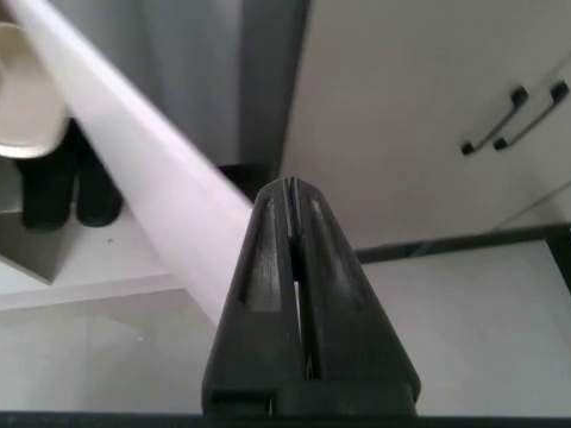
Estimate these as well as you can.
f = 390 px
Which has the larger distance to the camera, point <35, 183> or point <287, 45>?
Point <35, 183>.
Compare the depth of point <277, 127> and point <121, 264>; which is closer to the camera?
I'd say point <277, 127>.
Can you measure point <287, 45> to point <69, 260>? Give it in millimetres.
~739 mm
